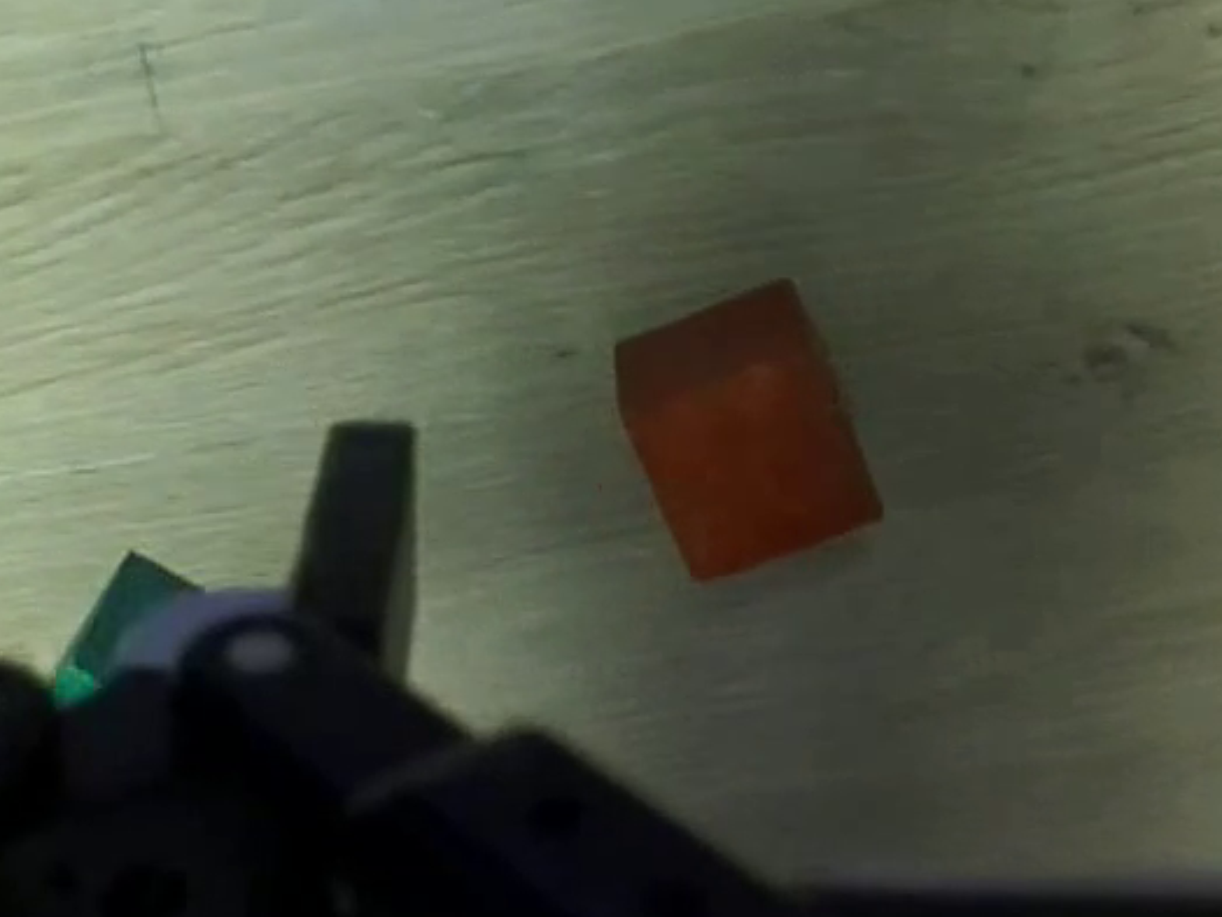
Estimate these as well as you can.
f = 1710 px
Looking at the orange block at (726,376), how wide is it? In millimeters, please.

39

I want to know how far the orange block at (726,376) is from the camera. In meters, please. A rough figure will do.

0.32

